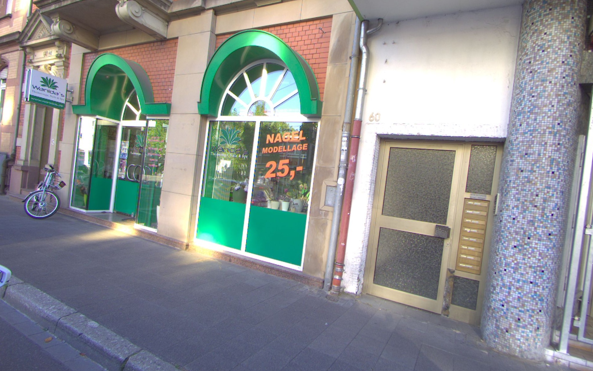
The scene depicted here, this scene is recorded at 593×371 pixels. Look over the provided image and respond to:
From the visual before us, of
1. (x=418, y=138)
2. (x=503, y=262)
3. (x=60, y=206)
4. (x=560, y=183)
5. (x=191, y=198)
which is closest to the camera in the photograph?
(x=560, y=183)

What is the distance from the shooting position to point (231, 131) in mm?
5433

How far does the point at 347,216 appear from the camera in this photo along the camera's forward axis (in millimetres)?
4208

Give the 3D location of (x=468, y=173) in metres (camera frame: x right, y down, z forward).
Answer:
(2.19, -0.14, 3.90)

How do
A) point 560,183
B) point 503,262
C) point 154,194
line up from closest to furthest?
point 560,183 → point 503,262 → point 154,194

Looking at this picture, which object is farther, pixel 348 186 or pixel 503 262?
pixel 348 186

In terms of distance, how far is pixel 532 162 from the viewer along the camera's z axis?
3046 millimetres

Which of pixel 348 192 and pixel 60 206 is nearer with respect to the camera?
pixel 348 192

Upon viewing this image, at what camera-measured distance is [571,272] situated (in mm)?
2970

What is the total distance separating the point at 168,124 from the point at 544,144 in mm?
5907

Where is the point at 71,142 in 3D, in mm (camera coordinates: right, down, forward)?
(-5606, -1030, 7698)

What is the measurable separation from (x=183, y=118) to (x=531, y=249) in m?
5.57

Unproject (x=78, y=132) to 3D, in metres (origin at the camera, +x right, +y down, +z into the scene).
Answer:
(-5.42, -1.26, 7.68)

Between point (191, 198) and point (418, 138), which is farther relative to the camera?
point (191, 198)

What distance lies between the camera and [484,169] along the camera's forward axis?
3.80 metres

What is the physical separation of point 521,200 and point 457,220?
89 cm

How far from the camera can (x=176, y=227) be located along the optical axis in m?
5.73

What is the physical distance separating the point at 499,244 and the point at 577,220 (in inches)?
32.2

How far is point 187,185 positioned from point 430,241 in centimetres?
420

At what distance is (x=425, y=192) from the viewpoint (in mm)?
4148

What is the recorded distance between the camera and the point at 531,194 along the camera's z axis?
3.05 meters

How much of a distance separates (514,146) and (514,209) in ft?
2.09

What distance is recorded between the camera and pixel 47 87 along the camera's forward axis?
7.27 meters
